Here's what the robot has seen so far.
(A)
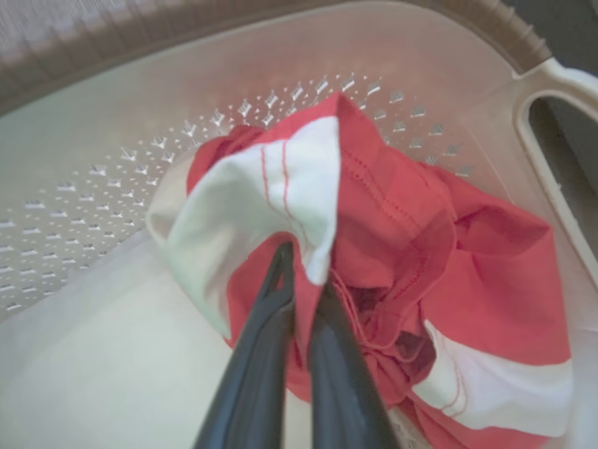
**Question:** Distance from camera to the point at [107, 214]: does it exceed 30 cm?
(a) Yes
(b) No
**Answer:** (b) No

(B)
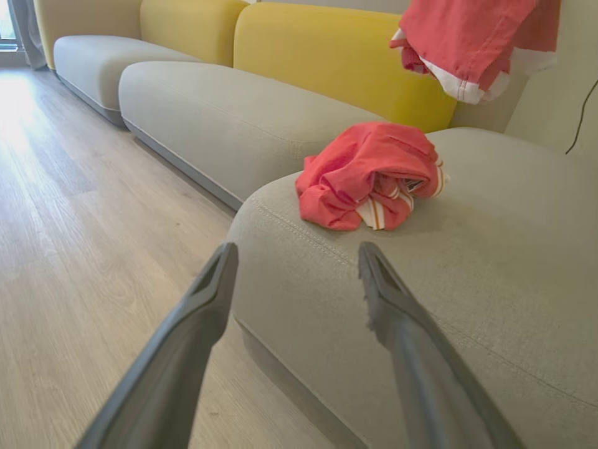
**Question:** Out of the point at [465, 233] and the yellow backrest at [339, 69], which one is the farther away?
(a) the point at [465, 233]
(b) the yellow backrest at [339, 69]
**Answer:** (b) the yellow backrest at [339, 69]

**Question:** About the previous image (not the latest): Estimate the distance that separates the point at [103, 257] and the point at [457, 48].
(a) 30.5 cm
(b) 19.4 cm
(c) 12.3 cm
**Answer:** (b) 19.4 cm

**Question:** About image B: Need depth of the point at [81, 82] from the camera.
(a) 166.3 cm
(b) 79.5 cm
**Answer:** (a) 166.3 cm

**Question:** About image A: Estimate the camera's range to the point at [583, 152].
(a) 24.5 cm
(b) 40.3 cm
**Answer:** (a) 24.5 cm

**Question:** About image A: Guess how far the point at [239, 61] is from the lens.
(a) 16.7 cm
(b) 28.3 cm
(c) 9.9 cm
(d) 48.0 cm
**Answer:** (c) 9.9 cm

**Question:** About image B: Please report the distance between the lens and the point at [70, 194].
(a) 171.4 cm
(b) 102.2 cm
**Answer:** (b) 102.2 cm

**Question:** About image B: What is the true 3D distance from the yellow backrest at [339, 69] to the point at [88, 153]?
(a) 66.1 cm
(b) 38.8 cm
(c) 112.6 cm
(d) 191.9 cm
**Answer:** (c) 112.6 cm

